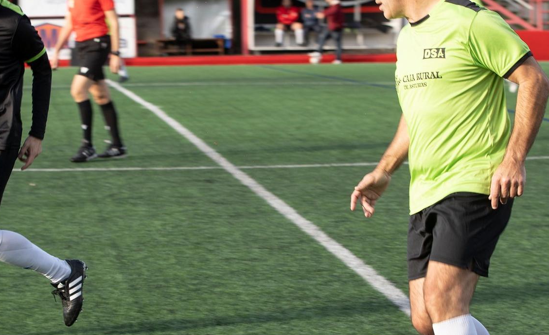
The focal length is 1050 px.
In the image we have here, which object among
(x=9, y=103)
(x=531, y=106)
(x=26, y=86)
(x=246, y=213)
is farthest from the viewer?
(x=26, y=86)

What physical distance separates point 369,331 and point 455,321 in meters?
1.65

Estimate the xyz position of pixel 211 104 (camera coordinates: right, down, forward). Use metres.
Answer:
(-0.99, -1.00, 16.55)

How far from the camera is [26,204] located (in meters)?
8.34

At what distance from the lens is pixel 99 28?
34.8 feet

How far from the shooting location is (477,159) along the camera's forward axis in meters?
3.46

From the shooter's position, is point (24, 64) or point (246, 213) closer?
point (24, 64)

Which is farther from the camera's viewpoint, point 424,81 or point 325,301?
point 325,301

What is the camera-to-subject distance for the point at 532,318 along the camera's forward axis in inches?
206

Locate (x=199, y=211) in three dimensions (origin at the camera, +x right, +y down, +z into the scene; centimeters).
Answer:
(-58, 34, 801)

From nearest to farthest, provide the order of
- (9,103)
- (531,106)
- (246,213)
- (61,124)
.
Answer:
(531,106) < (9,103) < (246,213) < (61,124)

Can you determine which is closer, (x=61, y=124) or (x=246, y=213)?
(x=246, y=213)

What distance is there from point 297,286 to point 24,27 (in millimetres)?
2105

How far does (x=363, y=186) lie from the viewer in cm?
387

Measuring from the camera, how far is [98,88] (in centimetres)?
1047

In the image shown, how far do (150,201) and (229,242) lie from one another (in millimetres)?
1679

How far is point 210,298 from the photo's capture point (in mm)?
5577

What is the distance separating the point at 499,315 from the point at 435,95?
6.82 ft

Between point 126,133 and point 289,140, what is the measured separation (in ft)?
6.86

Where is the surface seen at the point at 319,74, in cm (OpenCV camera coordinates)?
(104, -214, 2426)

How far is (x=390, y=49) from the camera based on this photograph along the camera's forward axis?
3365 cm

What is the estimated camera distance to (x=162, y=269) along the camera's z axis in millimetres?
6239

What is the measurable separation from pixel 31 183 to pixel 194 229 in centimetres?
261
